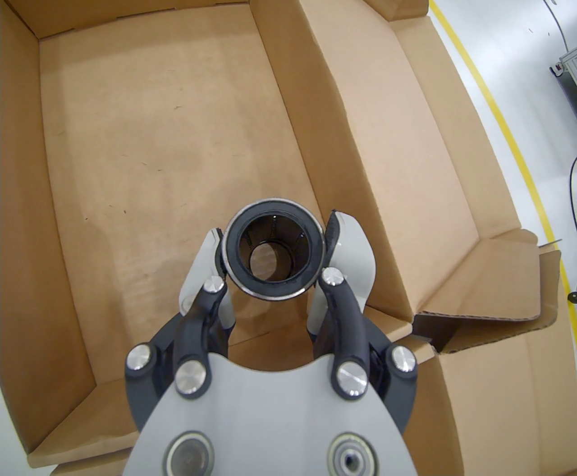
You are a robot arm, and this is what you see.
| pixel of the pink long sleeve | Pink long sleeve not visible |
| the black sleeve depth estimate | 17.6 cm |
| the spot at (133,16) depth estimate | 18.3 cm |
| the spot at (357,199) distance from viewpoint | 14.0 cm |
